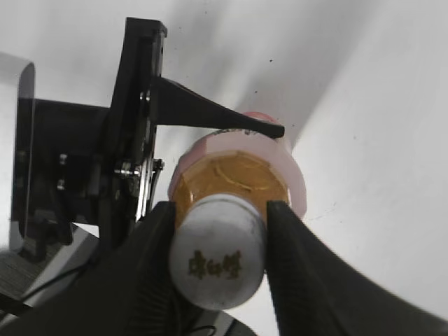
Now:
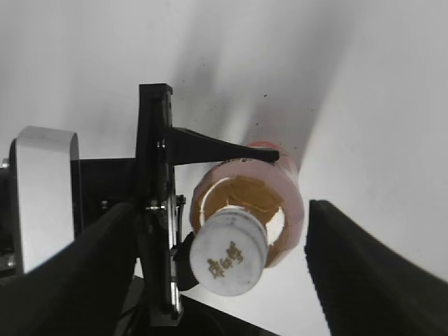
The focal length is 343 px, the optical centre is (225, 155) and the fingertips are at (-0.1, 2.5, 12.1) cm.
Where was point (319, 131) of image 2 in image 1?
[322, 112]
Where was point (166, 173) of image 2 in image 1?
[146, 132]
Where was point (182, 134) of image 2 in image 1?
[172, 87]
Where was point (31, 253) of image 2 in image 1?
out of view
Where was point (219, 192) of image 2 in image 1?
[212, 167]
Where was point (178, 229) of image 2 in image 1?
[150, 197]
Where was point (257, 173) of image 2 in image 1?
[261, 151]
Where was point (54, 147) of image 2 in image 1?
[1, 76]
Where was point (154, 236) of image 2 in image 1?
[120, 202]
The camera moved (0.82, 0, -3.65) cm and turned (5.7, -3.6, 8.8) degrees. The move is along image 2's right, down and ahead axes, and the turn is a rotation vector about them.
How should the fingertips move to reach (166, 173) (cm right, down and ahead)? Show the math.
Same point in image 1: (146, 132)
Lens distortion: small
Corrected for the turn = (146, 132) rotated by (-5.7, 3.6, -8.8) degrees = (168, 177)
Parallax in y = 177 - 173 = 4 px, too small to triangulate
Depth ≈ 21.8 cm
Right of the camera = (x - centre x) · depth / focal length = (166 - 225) · 21.8 / 343 = -3.7 cm
Down from the camera = (y - centre y) · depth / focal length = (173 - 155) · 21.8 / 343 = 1.1 cm
From the fingertips = (right, down, depth) - fingertips = (-3.7, 1.1, 21.8) - (-0.1, 2.5, 12.1) = (-3.6, -1.4, 9.7) cm
If I closed now, would that point be between the fingertips? no
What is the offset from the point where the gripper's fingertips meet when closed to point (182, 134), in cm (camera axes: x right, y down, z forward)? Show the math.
Same point in image 1: (172, 87)
Lens distortion: small
Corrected for the turn = (172, 87) rotated by (-5.7, 3.6, -8.8) degrees = (187, 129)
Parallax in x = 187 - 182 = 5 px, too small to triangulate
Depth ≈ 20.9 cm
Right of the camera = (x - centre x) · depth / focal length = (182 - 225) · 20.9 / 343 = -2.6 cm
Down from the camera = (y - centre y) · depth / focal length = (134 - 155) · 20.9 / 343 = -1.3 cm
From the fingertips = (right, down, depth) - fingertips = (-2.6, -1.3, 20.9) - (-0.1, 2.5, 12.1) = (-2.5, -3.8, 8.8) cm
If I closed now, would that point be between the fingertips? no
